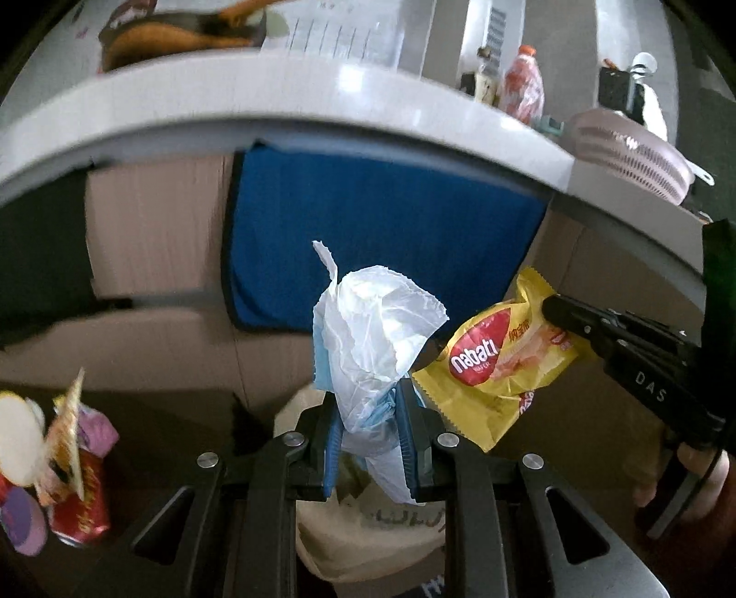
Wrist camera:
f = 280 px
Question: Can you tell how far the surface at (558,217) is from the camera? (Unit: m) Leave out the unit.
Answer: 0.33

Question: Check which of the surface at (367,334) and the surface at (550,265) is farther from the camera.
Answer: surface at (550,265)

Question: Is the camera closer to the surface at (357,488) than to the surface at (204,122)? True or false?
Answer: false

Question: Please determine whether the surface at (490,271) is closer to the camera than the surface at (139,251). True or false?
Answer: false

